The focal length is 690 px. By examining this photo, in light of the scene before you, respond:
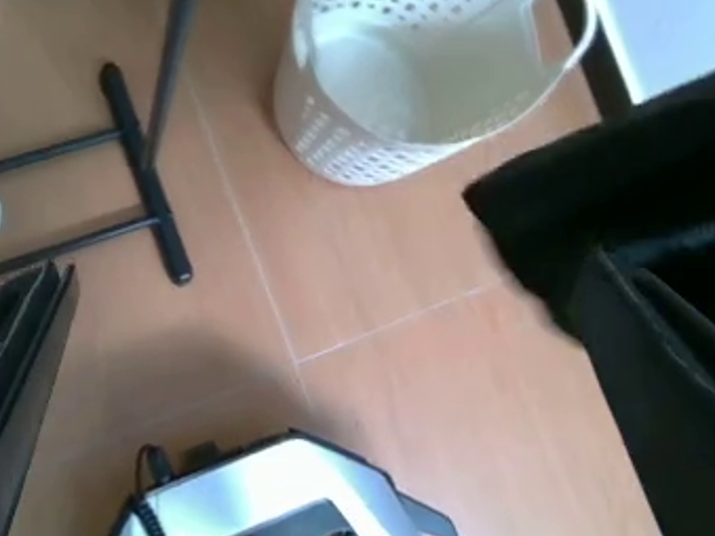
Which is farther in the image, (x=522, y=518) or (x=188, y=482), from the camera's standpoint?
(x=522, y=518)

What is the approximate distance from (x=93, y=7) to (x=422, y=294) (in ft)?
2.629

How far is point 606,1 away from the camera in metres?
1.478

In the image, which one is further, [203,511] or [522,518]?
[522,518]

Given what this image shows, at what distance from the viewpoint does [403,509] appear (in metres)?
1.020

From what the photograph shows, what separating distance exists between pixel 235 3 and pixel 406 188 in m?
0.477

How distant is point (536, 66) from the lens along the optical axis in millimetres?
1161

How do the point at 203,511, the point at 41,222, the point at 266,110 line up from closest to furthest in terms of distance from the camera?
the point at 203,511
the point at 41,222
the point at 266,110

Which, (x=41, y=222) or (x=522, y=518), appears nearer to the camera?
(x=41, y=222)

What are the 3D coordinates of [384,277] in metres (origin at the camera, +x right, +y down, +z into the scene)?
(0.047, 0.018, 1.336)

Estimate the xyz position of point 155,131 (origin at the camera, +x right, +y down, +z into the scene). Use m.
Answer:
(-0.291, -0.195, 0.971)

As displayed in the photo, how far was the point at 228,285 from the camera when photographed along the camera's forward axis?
1.225 m

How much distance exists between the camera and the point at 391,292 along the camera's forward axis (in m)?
1.336

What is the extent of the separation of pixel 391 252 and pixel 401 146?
36.1cm

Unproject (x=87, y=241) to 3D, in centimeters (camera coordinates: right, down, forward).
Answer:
(-45.9, -4.6, 113.1)

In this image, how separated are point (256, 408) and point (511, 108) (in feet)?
2.153

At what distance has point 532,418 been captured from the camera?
1405 mm

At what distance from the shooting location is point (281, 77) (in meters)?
1.154

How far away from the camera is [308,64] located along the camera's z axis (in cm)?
96.9

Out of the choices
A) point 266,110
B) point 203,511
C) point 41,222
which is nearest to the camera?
point 203,511

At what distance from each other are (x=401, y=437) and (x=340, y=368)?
0.579 ft

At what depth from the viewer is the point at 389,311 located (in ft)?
4.360

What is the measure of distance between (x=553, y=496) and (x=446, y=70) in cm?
85.1
